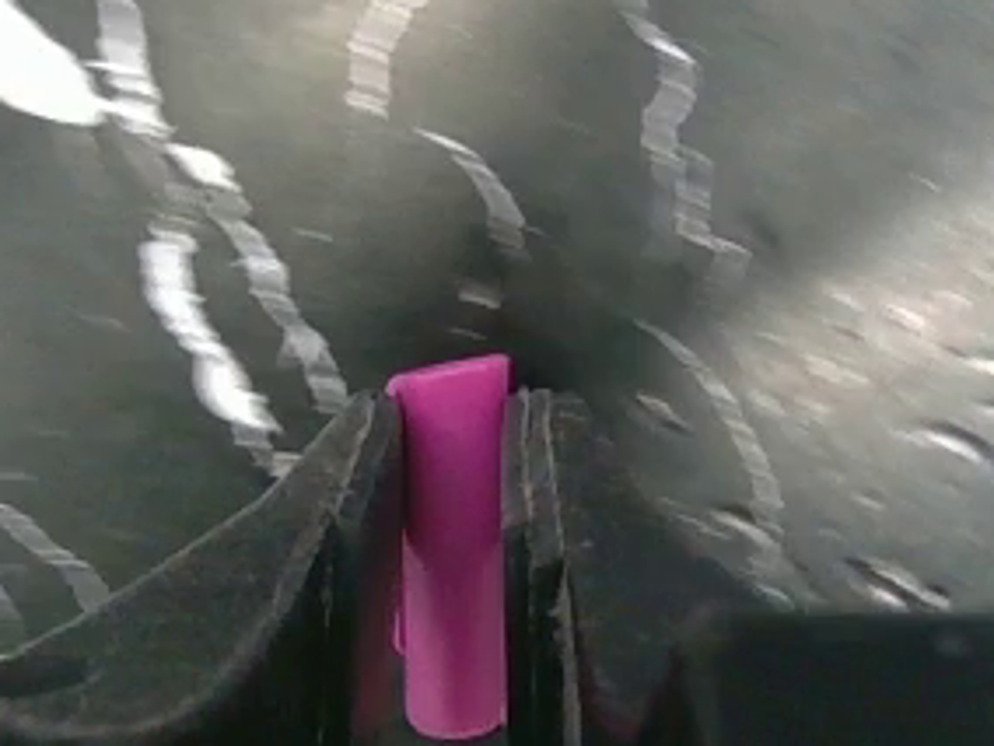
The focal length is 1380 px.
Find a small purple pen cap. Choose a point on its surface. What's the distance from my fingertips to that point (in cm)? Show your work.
Where the fingertips would meet: pixel (455, 417), depth ~ 14.9 cm
Small purple pen cap: pixel (453, 404), depth ~ 14.6 cm
Forward = object depth - fingertip depth = 14.6 - 14.9 = -0.3 cm
Right of the fingertips ~ 0.0 cm
Down from the fingertips ~ -0.2 cm
Distance = sqrt(forward**2 + right**2 + down**2) = sqrt((-0.3)**2 + 0.0**2 + (-0.2)**2) = 0.4 cm
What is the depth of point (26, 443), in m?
0.168
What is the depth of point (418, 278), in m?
0.162
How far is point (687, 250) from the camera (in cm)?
16.0
